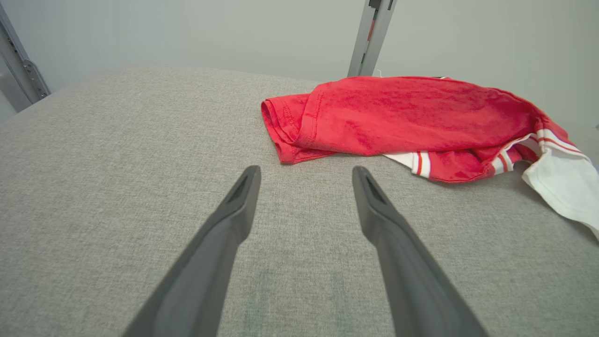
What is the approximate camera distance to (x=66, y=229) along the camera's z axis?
14.9cm

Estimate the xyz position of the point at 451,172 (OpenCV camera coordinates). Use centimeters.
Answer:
(15.1, 1.3, 22.7)

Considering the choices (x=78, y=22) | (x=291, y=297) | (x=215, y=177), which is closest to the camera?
(x=291, y=297)

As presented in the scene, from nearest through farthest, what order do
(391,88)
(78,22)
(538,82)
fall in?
(391,88), (78,22), (538,82)

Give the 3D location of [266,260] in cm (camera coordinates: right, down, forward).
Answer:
(-2.4, 6.9, 15.4)

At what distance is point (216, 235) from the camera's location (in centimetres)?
7.0

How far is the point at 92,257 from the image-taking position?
0.139 m

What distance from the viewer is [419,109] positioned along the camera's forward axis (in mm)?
251

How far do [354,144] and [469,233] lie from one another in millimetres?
126

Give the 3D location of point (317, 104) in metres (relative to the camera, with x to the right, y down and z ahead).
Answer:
(0.018, -0.060, 0.249)

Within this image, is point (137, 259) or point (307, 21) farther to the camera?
point (307, 21)

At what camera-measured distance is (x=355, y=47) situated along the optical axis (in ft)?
2.104

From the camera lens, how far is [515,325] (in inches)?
5.54

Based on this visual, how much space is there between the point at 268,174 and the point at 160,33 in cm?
63.3

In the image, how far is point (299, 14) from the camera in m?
0.582

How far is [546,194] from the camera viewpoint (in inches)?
8.62

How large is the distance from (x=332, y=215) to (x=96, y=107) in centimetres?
30.2

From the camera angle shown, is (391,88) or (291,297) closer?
(291,297)

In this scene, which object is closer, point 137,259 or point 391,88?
point 137,259

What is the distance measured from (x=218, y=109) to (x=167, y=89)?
9.6 centimetres

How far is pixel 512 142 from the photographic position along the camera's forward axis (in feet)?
0.725

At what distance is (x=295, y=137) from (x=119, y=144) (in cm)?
17.2

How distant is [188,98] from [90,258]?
0.704 feet
